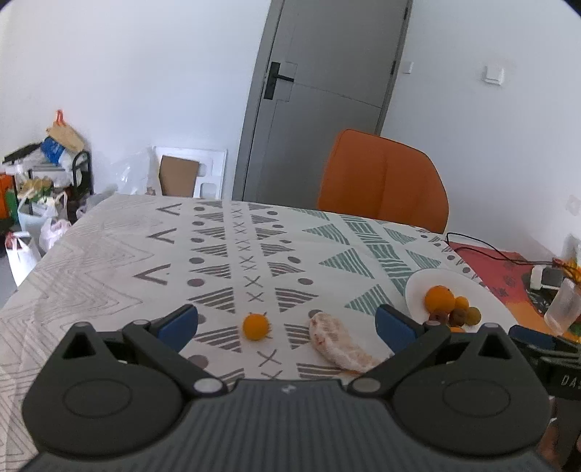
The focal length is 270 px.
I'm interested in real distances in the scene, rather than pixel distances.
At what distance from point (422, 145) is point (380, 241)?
1108 millimetres

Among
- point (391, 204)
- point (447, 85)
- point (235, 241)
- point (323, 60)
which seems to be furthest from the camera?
point (323, 60)

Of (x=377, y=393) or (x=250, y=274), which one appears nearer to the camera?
(x=377, y=393)

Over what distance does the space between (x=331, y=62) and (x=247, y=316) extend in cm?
164.1

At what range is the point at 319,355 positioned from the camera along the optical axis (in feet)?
0.79

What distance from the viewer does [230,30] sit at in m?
1.17

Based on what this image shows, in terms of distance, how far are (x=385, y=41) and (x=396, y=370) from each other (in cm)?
194.3

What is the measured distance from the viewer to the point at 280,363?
0.739 feet

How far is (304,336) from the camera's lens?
0.846 feet

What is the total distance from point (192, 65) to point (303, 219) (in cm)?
137.6

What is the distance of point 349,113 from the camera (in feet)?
5.14

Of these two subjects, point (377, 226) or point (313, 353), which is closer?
point (313, 353)

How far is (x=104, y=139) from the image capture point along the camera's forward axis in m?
1.34

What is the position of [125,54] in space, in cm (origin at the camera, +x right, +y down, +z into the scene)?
(-97.0, -111.9, 109.1)

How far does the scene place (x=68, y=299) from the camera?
0.21 m

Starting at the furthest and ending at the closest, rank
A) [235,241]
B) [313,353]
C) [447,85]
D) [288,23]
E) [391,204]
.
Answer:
[288,23] → [447,85] → [391,204] → [235,241] → [313,353]

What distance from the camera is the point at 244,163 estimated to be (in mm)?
1626

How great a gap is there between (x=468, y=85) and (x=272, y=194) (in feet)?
4.42

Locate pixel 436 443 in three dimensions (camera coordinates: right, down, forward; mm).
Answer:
(29, 40, 36)

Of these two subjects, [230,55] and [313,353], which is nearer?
[313,353]

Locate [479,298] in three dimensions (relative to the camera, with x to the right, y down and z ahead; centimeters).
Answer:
(28.9, 8.4, 33.0)

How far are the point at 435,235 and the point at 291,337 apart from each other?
1.524 feet

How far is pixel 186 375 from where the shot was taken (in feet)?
0.20
